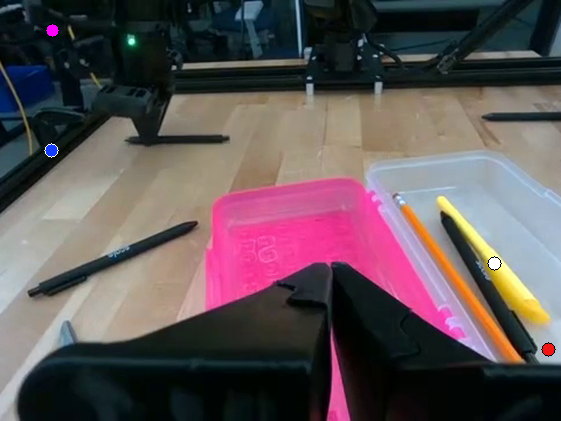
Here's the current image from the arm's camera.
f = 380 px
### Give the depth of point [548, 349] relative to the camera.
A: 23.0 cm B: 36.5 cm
A

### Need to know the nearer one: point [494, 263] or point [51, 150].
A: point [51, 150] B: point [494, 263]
B

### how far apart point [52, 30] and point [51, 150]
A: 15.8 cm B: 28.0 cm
A

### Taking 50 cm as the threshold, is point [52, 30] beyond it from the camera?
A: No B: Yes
A

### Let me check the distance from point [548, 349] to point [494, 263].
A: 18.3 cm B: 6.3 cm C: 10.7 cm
B

